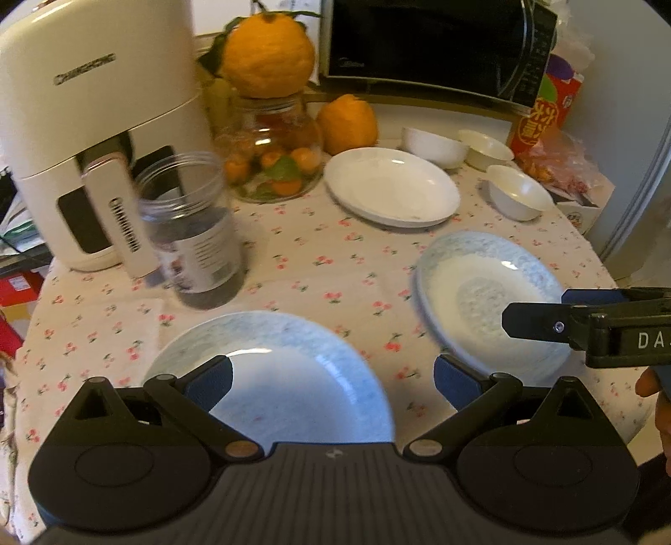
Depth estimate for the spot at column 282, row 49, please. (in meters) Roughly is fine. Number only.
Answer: 0.23
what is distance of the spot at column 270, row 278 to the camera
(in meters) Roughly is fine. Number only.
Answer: 0.29
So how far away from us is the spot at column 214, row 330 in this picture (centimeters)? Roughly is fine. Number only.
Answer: 22
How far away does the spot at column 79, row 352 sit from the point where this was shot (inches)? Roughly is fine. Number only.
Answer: 9
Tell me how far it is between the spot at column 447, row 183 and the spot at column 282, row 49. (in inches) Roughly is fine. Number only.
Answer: 11
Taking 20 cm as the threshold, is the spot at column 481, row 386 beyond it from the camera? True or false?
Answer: False.
